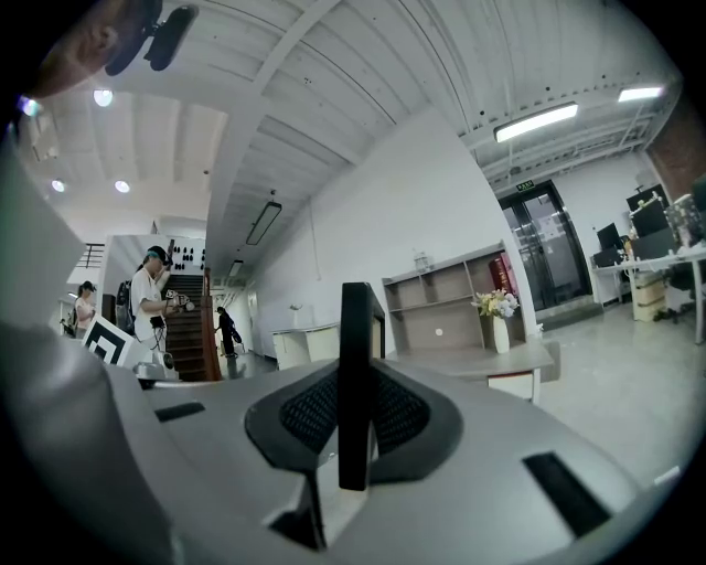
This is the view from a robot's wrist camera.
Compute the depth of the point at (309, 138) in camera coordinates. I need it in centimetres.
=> About 141.7 centimetres.
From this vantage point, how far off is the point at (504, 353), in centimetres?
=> About 63.7 centimetres.
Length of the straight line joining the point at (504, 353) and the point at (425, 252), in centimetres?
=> About 84.8 centimetres.
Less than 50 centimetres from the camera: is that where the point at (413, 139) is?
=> No.
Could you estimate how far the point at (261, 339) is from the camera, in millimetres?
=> About 3945 millimetres.
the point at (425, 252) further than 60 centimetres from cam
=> Yes.
